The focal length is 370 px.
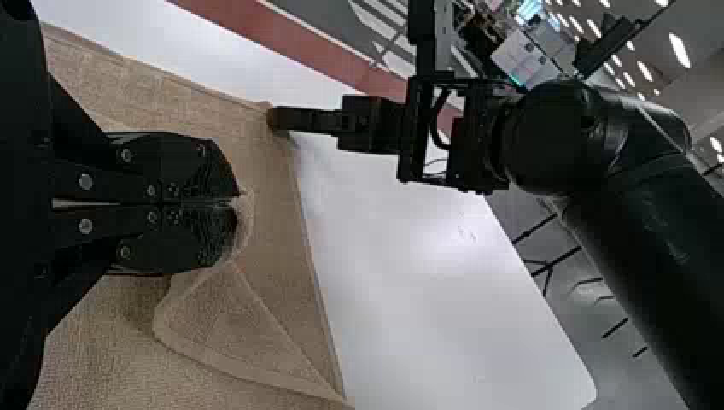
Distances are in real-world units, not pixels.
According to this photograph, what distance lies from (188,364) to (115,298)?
0.202ft

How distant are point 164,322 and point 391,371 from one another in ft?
0.679

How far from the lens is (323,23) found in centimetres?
347.2

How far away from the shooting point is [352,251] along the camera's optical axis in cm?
41.2

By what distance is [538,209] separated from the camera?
430.5 cm

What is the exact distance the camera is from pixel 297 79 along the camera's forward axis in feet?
1.877

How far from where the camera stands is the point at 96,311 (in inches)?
8.54

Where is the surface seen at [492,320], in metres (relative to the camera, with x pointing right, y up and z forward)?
(0.180, -0.161, 0.508)

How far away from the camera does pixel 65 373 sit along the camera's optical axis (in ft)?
0.632

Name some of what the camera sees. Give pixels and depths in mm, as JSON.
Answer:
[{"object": "towel", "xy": [282, 229], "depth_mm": 361}]

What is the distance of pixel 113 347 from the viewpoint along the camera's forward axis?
0.213 metres

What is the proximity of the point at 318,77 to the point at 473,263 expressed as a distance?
1.298 ft

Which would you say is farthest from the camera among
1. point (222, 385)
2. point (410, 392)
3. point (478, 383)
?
point (478, 383)

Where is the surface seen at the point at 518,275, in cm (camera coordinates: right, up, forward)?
(27.5, -12.8, 65.0)

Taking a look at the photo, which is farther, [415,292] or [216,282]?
[415,292]

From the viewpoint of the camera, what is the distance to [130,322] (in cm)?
22.6

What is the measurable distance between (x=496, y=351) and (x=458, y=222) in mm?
221

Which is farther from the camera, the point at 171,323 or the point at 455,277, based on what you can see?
the point at 455,277
